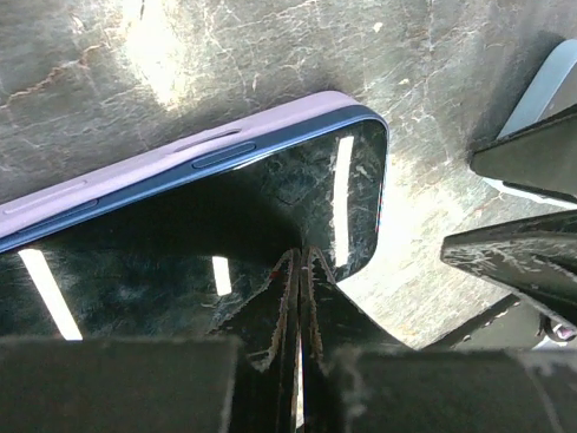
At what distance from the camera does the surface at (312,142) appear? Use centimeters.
12.5 centimeters
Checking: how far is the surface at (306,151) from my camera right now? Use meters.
0.126 meters
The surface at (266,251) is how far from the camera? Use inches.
5.6 inches
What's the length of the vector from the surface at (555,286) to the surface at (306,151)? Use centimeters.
10.6 centimeters
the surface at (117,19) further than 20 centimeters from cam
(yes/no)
No
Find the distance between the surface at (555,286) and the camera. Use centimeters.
16.2 centimeters
